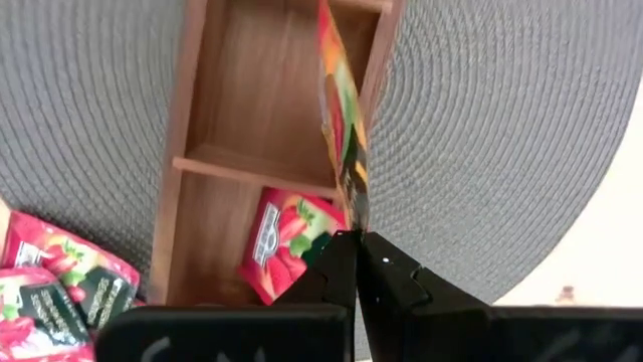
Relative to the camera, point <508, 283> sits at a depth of 9.1 in.
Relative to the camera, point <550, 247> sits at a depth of 9.0 in.
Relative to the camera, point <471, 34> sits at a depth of 7.1 in.
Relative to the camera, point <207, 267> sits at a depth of 7.7 in.
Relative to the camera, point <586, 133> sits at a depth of 8.1 in.
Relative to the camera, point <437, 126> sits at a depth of 7.6 in.
